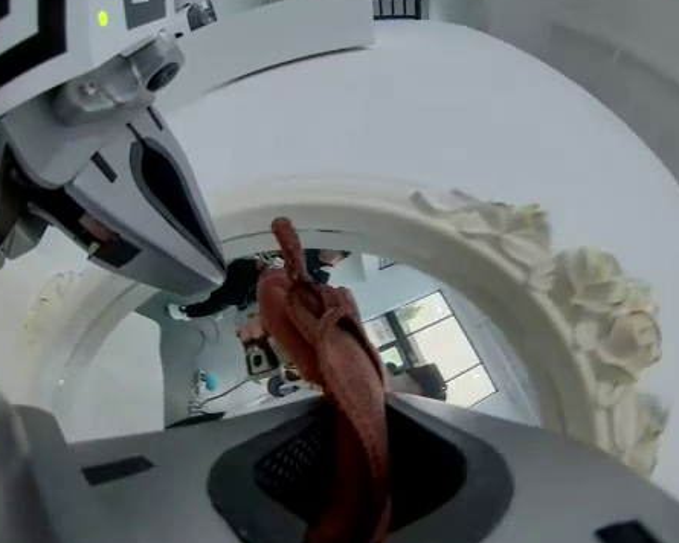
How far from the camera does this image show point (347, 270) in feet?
22.531

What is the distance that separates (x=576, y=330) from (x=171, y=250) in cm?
22.6

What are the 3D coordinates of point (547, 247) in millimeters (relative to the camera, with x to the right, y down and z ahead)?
(138, -17, 119)

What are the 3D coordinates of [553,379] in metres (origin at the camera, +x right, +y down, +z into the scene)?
(0.140, 0.073, 0.107)

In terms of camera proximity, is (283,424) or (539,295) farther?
(539,295)

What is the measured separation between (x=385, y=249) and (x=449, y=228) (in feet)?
0.199

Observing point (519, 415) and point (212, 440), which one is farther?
point (519, 415)

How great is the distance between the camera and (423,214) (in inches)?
6.51

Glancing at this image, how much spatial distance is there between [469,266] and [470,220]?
3.4 centimetres

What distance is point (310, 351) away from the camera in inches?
4.00

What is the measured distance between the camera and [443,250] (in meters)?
0.163

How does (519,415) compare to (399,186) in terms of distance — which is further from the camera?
(519,415)

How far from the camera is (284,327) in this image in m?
0.110

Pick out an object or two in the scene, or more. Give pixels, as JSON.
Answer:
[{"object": "red cloth", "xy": [322, 354]}]

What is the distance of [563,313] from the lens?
0.104 meters

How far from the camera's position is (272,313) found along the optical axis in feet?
0.375

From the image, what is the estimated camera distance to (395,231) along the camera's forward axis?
0.180 meters

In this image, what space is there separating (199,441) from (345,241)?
0.596 ft
